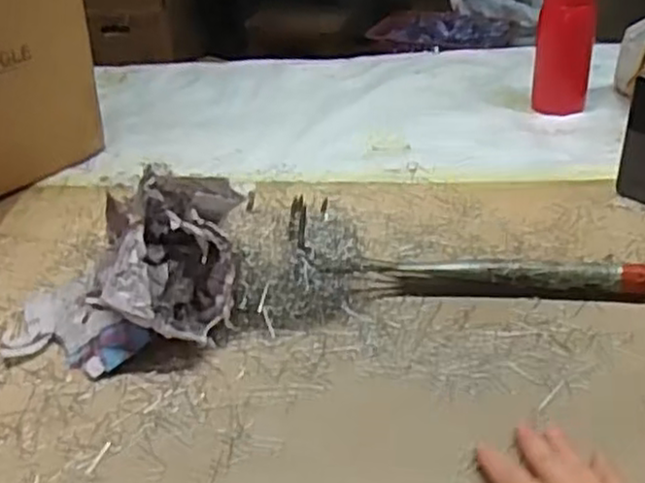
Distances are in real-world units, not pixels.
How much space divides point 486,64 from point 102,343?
79.0 cm

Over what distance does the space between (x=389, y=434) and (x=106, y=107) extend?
72.7 cm

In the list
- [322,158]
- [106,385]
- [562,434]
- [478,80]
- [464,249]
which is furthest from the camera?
[478,80]

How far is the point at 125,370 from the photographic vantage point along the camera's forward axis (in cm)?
55.1

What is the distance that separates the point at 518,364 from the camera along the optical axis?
0.540 meters

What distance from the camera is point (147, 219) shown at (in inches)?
22.14

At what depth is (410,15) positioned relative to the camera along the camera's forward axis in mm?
2448

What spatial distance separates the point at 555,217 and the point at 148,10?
1.537 metres

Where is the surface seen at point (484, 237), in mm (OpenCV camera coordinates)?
(153, -4, 694)

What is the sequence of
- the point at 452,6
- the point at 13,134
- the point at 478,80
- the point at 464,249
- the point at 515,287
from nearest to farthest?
the point at 515,287 < the point at 464,249 < the point at 13,134 < the point at 478,80 < the point at 452,6

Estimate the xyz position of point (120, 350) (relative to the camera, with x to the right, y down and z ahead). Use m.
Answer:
(-0.152, 0.083, 0.553)

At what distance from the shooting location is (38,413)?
51.5cm

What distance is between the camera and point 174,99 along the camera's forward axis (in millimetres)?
1055

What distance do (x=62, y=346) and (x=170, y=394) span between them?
109 millimetres

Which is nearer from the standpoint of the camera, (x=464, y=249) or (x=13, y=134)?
(x=464, y=249)

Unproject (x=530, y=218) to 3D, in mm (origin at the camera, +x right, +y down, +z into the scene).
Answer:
(206, -23, 724)

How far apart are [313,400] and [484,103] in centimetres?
59.6

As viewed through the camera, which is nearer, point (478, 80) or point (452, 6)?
point (478, 80)

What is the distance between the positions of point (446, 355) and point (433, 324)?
3.8 cm

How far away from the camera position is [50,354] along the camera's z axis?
0.570 meters

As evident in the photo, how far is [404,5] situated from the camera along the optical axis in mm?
2470

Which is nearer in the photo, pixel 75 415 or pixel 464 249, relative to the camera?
pixel 75 415

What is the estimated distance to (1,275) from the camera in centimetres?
67.5
